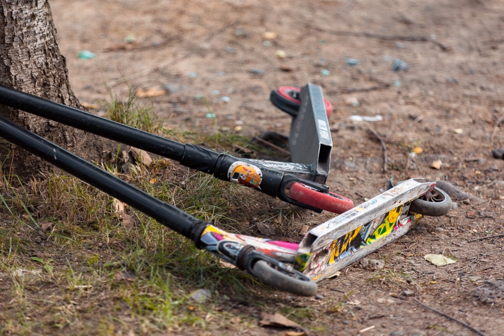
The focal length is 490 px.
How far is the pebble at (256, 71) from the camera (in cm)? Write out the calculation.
Edges: (248, 70), (264, 71)
Actual span ≈ 14.6 cm
Span in pixels = √((264 − 248)² + (71 − 70)²) = 16 px
Depth = focal length × actual span / span in pixels = 490 × 14.6 / 16 = 447.1 cm
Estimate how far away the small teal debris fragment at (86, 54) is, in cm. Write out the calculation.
Edges: (78, 55), (95, 55)
Actual span ≈ 18.1 cm
Span in pixels = 95 − 78 = 17 px
Depth = focal length × actual span / span in pixels = 490 × 18.1 / 17 = 521.7 cm
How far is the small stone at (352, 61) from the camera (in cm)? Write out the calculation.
Edges: (345, 61), (359, 61)
Actual span ≈ 14.0 cm
Span in pixels = 359 − 345 = 14 px
Depth = focal length × actual span / span in pixels = 490 × 14.0 / 14 = 490.0 cm
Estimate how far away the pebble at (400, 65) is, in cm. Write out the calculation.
Edges: (392, 67), (409, 67)
Actual span ≈ 16.3 cm
Span in pixels = 409 − 392 = 17 px
Depth = focal length × actual span / span in pixels = 490 × 16.3 / 17 = 469.8 cm
